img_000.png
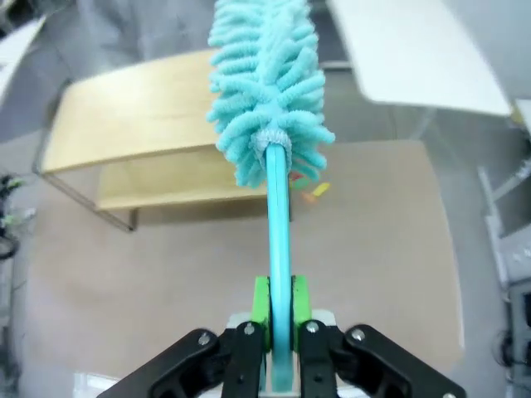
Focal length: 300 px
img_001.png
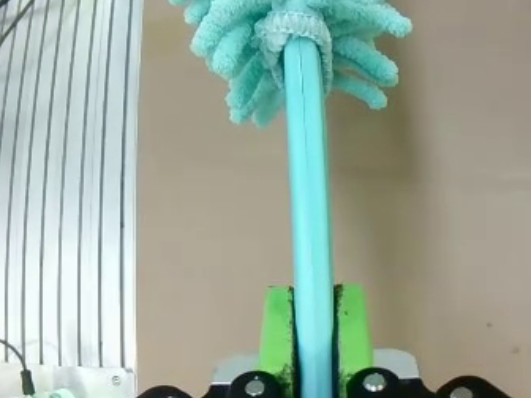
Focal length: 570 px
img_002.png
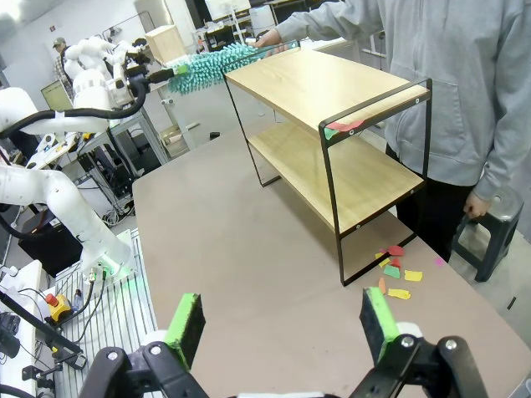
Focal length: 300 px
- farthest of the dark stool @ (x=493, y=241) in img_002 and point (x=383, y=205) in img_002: dark stool @ (x=493, y=241) in img_002
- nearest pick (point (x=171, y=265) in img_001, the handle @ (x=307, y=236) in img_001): handle @ (x=307, y=236) in img_001
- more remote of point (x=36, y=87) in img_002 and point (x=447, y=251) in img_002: point (x=36, y=87) in img_002
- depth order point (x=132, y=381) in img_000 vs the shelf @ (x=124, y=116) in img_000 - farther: shelf @ (x=124, y=116) in img_000
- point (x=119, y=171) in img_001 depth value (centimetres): 66
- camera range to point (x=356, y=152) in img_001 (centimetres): 43
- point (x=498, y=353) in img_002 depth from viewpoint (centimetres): 37
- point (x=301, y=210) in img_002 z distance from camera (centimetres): 76
